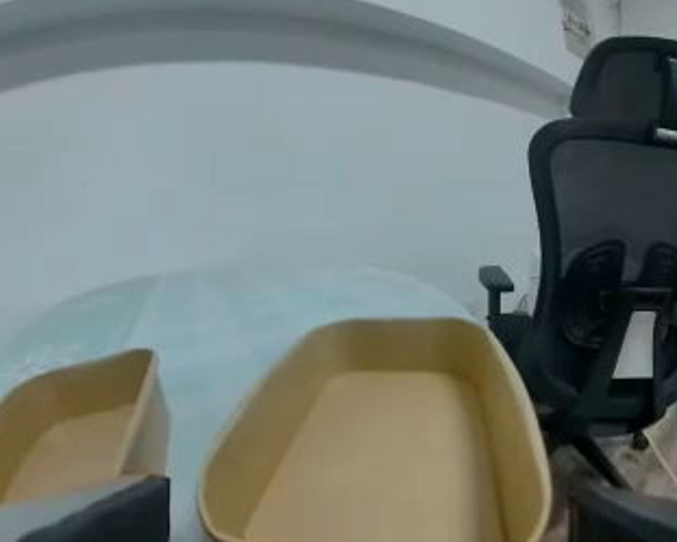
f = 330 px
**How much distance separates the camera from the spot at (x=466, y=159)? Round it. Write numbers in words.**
one hundred thirty-eight centimetres

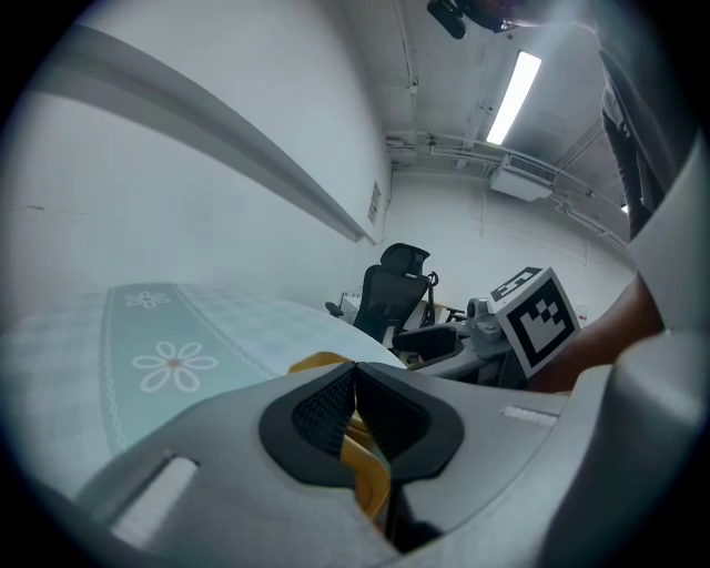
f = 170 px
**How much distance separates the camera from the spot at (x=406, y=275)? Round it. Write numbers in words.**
one hundred centimetres

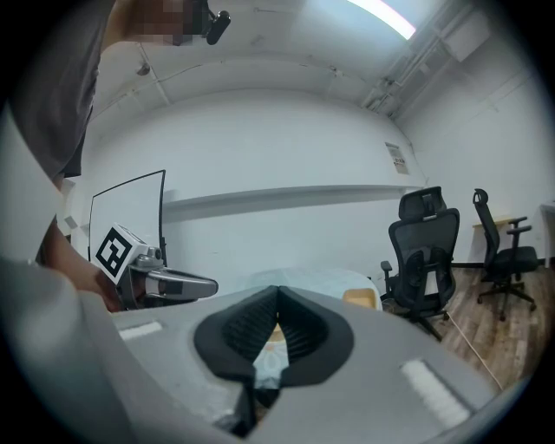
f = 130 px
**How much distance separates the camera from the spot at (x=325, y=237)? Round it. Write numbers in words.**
one hundred thirty-four centimetres

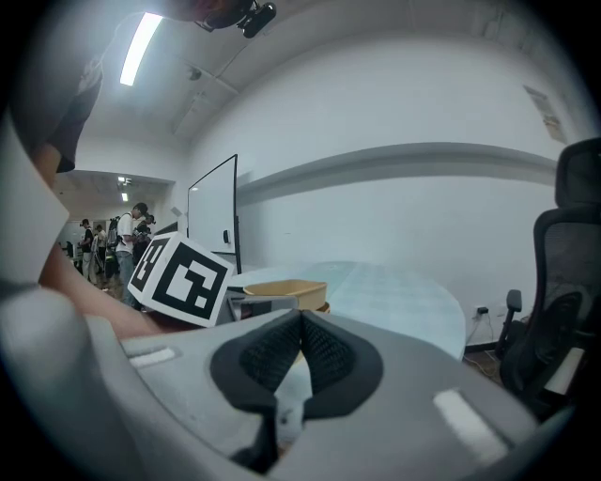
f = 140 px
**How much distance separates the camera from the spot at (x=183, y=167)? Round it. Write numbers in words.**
two hundred twenty-four centimetres

